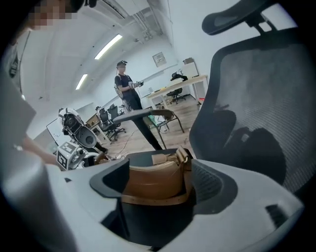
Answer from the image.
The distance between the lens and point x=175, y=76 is 99 cm.
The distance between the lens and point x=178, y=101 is 283 cm.
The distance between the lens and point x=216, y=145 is 21 cm.
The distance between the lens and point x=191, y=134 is 35 cm.
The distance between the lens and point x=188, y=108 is 193 cm.
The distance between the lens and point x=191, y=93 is 267 cm.
